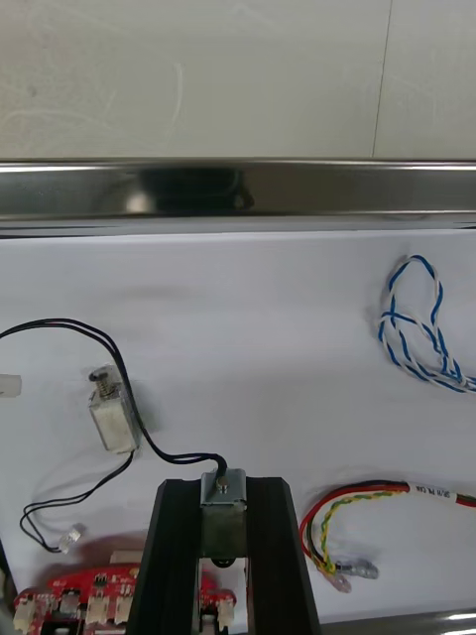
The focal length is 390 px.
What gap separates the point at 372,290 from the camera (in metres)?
0.127

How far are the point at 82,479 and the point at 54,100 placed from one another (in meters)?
0.127

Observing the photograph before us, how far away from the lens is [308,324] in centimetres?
13.0

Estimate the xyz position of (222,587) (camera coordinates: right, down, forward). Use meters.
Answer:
(-0.003, 0.127, 0.175)

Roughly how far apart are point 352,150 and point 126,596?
18.6 cm

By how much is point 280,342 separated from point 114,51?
95 millimetres

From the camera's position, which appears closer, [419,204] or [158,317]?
[419,204]

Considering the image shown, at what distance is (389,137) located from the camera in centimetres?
11.1

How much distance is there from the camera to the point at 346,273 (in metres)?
0.123

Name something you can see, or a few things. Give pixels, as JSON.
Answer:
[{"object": "blue-white cable", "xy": [421, 353]}]

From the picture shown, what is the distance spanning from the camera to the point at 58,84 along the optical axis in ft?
0.320

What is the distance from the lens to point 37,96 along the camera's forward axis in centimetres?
9.8

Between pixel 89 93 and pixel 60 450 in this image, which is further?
pixel 60 450

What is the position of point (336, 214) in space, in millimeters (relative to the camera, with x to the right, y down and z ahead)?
(24, -21, 87)

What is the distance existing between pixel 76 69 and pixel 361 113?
76 millimetres

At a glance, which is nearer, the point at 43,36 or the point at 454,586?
the point at 43,36

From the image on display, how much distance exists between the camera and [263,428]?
0.145 m

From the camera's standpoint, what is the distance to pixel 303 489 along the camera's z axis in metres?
0.161
